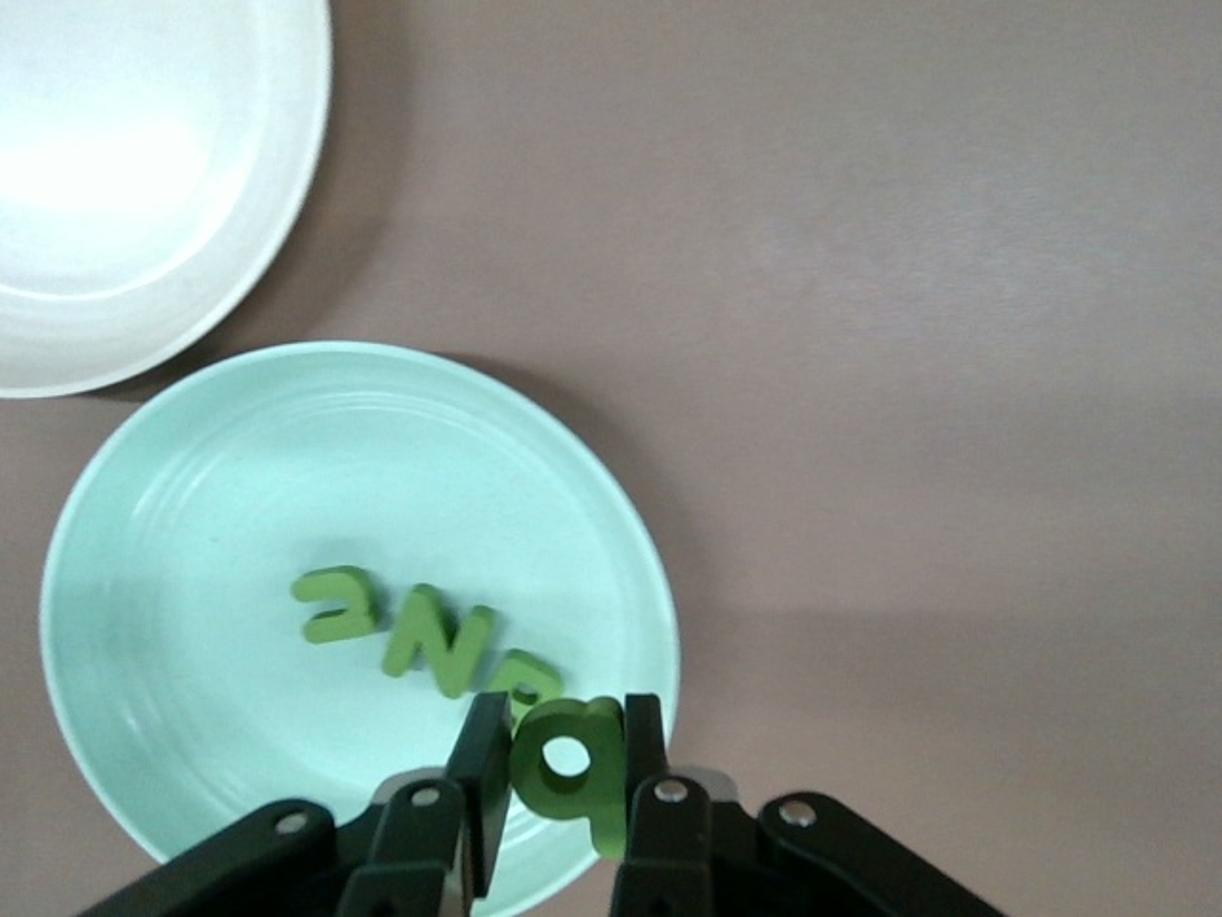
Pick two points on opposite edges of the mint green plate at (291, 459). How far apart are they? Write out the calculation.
Physical size ≈ 19.3 cm
Opposite edges: (44, 657), (625, 495)
Size in pixels = √((625 - 44)² + (657 - 495)²) = 603 px
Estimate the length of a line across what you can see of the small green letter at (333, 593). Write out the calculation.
Physical size ≈ 2.5 cm
Opposite edges: (329, 567), (341, 639)
Size in pixels = √((341 - 329)² + (639 - 567)²) = 73 px
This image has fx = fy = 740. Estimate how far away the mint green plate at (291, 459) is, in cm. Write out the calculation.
Depth = focal length · physical size / size in pixels = 740 · 19.3 / 603 = 23.7 cm
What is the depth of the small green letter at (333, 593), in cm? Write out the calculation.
Depth = focal length · physical size / size in pixels = 740 · 2.5 / 73 = 25.3 cm
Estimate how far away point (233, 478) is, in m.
0.243
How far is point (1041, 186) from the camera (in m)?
0.226
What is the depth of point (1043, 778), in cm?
26.2
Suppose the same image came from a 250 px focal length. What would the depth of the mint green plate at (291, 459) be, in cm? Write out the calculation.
Depth = focal length · physical size / size in pixels = 250 · 19.3 / 603 = 8.0 cm
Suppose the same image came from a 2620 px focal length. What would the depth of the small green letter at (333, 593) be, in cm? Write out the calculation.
Depth = focal length · physical size / size in pixels = 2620 · 2.5 / 73 = 89.7 cm
